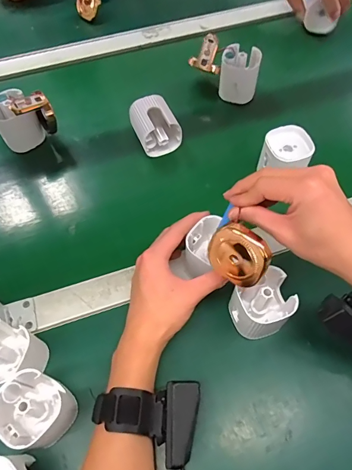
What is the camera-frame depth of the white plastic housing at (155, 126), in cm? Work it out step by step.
Edges: (142, 97), (170, 153)
True size across the view ~ 8.8 cm
Size in the image = sqrt((170 - 142)**2 + (153 - 97)**2) = 63 px
Focal length ~ 370 px
Distance from the camera = focal length * true size / size in the image = 370 * 8.8 / 63 = 51.7 cm
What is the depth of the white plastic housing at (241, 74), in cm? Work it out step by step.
Edges: (238, 43), (227, 102)
True size across the view ~ 9.1 cm
Size in the image = sqrt((238 - 227)**2 + (102 - 43)**2) = 60 px
Distance from the camera = focal length * true size / size in the image = 370 * 9.1 / 60 = 56.1 cm
